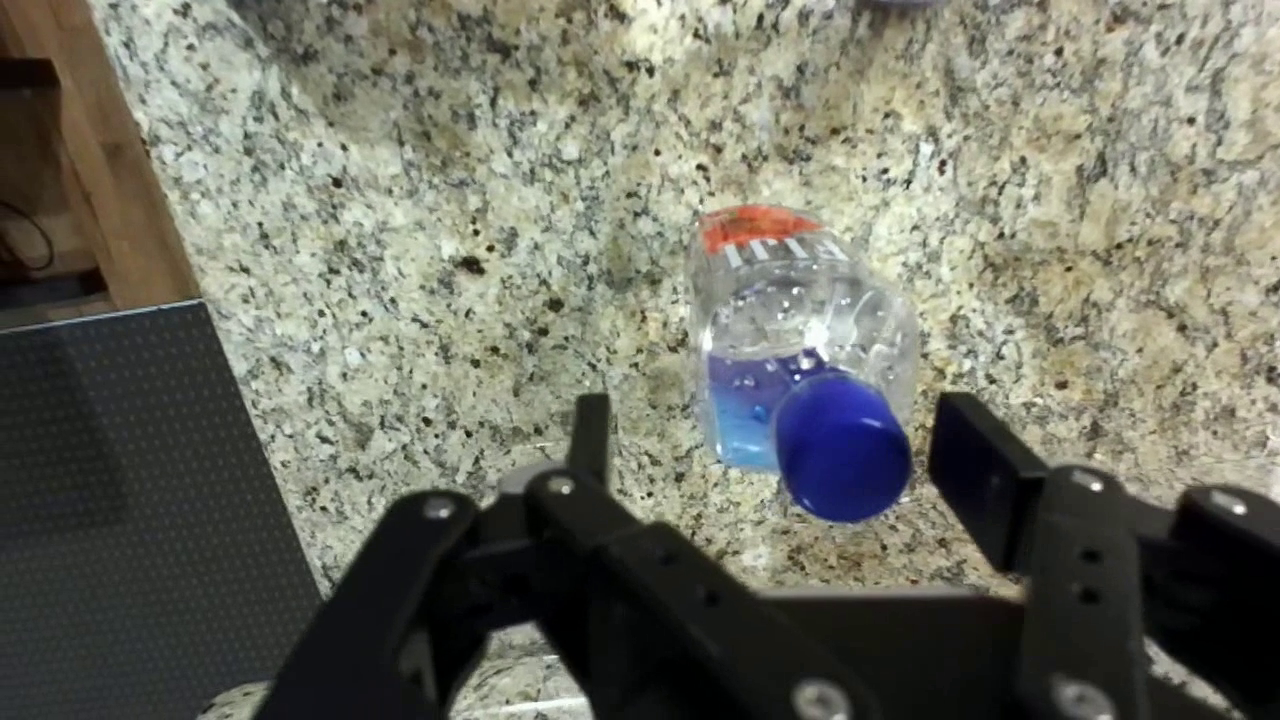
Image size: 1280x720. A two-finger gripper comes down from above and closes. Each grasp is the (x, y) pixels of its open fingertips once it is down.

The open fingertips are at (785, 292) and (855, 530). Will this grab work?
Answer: Yes

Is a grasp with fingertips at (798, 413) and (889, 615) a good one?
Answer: No

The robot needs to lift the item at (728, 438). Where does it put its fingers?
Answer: [[703, 494], [966, 384]]

